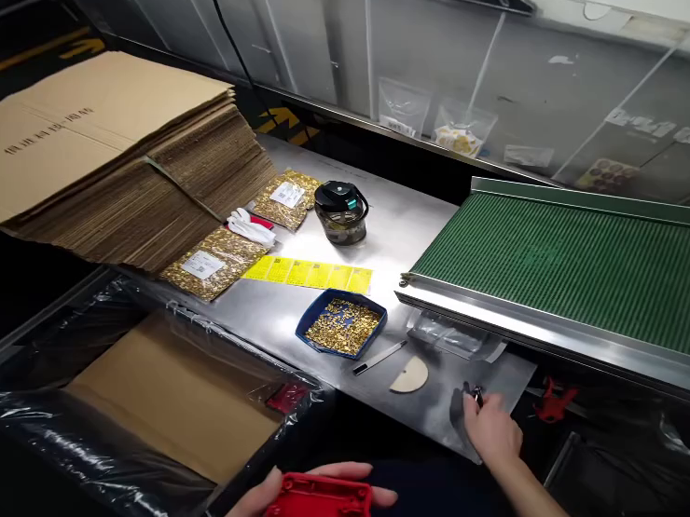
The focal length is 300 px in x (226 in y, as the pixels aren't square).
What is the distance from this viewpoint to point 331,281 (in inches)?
30.44

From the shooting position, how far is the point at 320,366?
25.56 inches

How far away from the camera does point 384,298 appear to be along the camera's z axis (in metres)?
0.705

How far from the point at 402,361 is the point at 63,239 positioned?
701 mm

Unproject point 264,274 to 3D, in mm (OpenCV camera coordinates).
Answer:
(-195, 55, 763)

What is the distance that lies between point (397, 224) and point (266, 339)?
51.0 centimetres

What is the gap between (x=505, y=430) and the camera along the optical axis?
40.3 cm

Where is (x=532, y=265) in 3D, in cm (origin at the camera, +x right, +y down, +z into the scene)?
(32.4, 1.5, 47.4)

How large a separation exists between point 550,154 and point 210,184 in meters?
0.727

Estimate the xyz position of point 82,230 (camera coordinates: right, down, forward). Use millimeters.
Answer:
(-468, -62, 616)

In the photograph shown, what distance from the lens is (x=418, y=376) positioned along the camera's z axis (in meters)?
0.578

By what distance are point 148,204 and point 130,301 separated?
0.281 m

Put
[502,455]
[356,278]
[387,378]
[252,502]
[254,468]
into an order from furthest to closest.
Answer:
[356,278]
[387,378]
[254,468]
[502,455]
[252,502]

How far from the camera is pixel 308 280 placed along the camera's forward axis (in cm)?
74.8

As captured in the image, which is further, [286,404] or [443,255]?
[286,404]

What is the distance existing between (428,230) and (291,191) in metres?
0.395

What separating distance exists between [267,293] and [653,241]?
0.755m

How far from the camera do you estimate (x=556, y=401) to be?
577 millimetres

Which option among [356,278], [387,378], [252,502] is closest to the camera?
[252,502]

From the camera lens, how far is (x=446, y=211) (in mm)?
794

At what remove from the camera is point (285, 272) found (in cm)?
77.6

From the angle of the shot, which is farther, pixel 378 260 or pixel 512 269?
pixel 378 260
